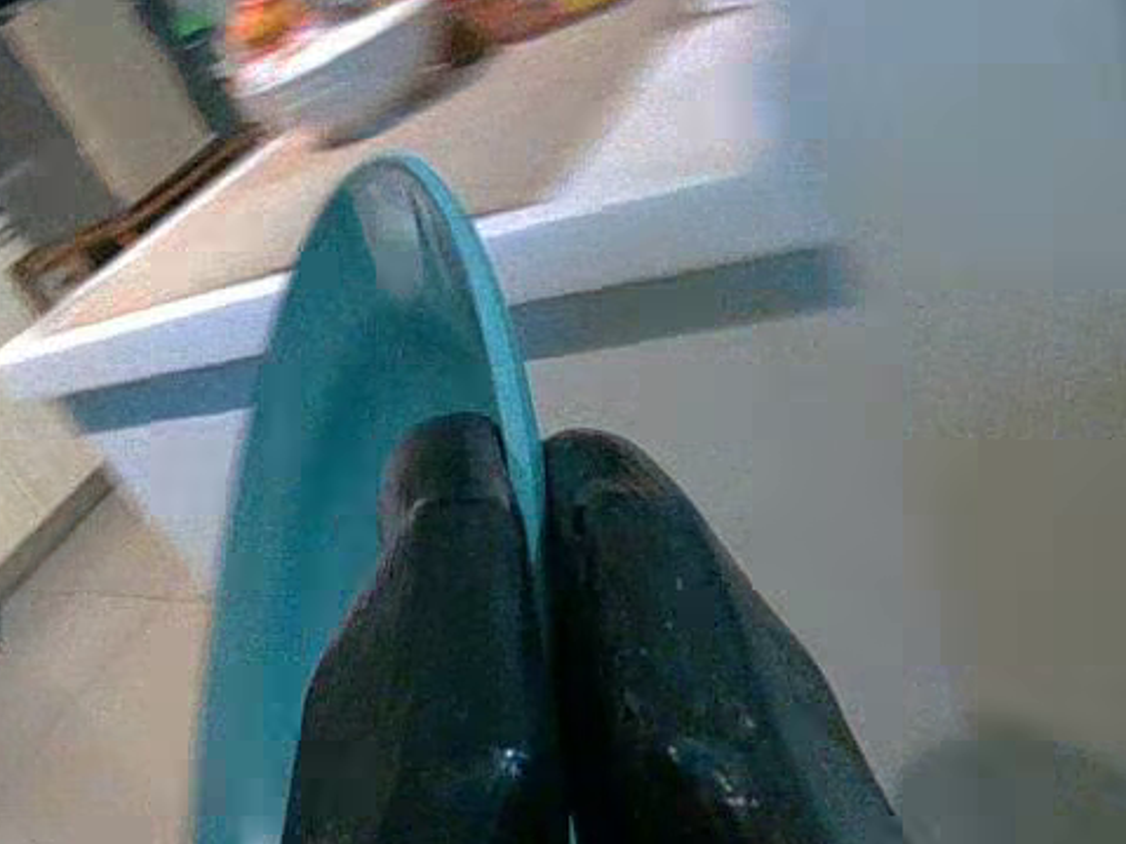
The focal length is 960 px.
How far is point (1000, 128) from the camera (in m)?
0.252
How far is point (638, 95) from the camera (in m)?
0.433
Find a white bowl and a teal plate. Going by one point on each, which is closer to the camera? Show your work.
White bowl: at (339, 85), depth ≈ 63.6 cm
Teal plate: at (391, 330), depth ≈ 19.2 cm
Compare the depths: 19.2 < 63.6
Closer: teal plate
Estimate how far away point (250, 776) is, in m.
0.234
